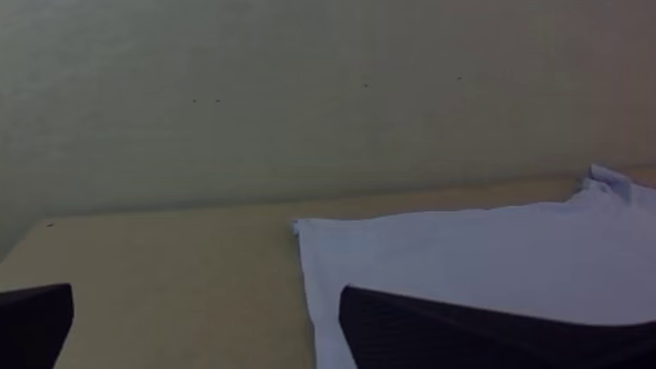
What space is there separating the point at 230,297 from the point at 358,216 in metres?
0.236

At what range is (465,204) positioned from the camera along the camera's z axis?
57.0 centimetres

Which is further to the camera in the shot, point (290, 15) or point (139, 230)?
point (290, 15)

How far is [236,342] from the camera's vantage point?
28.2 centimetres

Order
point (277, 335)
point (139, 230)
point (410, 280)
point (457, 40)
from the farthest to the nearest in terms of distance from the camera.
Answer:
point (457, 40) > point (139, 230) > point (410, 280) > point (277, 335)

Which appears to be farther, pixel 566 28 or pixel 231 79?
pixel 566 28

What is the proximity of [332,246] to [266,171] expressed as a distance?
194 mm

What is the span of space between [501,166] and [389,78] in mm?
228

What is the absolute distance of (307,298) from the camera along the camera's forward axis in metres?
0.335

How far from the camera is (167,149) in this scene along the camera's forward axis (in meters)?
0.542

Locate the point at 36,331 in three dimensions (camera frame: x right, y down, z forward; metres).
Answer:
(-0.054, 0.029, 0.071)

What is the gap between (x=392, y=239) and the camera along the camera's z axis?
0.444 meters

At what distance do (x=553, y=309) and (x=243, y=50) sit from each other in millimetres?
435

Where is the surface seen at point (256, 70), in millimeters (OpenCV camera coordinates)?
(-84, -140, 538)

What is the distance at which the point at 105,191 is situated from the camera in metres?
0.537

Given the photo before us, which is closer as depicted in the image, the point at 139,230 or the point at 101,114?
the point at 139,230

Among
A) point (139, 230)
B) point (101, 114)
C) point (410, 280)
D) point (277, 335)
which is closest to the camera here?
point (277, 335)

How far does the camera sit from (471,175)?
65.0 centimetres

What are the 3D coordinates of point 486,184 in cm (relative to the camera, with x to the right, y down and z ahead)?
(23.6, 0.0, 64.5)

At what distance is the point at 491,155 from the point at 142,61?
50.1 cm

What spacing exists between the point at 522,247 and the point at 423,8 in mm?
324

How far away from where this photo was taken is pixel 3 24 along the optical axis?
436 mm

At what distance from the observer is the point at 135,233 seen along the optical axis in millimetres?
423
